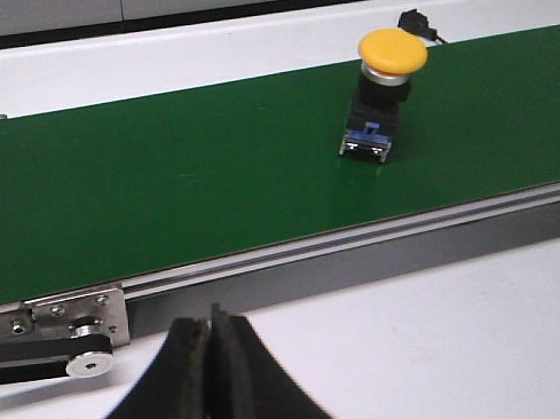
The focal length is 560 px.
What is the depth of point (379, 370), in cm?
35.2
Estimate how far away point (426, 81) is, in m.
0.415
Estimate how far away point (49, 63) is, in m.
0.543
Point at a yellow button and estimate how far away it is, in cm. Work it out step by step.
Pixel: (391, 50)
Endpoints: (360, 52), (426, 52)
Size in pixels = 426 - 360 = 66 px
True size ≈ 3.5 cm
Depth = focal length * true size / size in pixels = 560 * 3.5 / 66 = 29.7 cm
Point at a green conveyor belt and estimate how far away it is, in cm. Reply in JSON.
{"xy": [14, 210], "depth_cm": 34.1}
